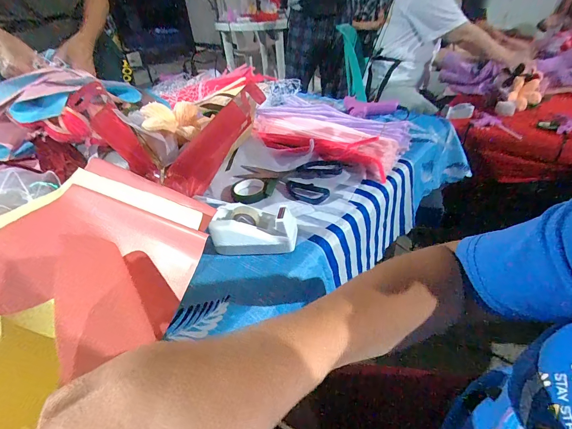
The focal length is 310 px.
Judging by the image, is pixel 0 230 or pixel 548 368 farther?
pixel 0 230

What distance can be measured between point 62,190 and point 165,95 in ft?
1.251

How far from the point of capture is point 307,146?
0.536 metres

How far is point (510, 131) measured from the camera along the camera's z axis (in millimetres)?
1056

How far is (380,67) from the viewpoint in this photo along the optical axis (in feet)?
4.677

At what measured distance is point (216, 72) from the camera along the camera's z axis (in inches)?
38.84

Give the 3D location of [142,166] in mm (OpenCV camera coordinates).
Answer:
(-199, -67, 431)

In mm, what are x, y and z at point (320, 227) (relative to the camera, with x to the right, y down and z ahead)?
(45, 16, 406)

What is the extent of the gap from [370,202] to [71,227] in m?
0.396

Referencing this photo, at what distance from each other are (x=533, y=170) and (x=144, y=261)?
119.7 centimetres

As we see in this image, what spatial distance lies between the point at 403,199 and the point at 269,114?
309 millimetres

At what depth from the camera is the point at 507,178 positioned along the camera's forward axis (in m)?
1.041

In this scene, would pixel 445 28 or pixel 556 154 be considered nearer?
pixel 556 154

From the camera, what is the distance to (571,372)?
7.94 inches

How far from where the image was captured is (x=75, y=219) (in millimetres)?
394

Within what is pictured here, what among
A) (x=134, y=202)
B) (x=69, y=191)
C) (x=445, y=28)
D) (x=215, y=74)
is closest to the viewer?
(x=134, y=202)

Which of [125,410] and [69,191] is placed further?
[69,191]

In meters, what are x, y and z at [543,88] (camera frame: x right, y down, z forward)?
(0.979, -0.477, 1.182)

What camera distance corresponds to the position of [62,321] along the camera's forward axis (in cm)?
23.2

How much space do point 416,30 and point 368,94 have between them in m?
0.307

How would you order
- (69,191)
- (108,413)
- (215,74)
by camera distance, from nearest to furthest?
(108,413)
(69,191)
(215,74)

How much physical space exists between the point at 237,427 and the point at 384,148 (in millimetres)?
439

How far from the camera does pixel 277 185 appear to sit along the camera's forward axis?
0.496 metres
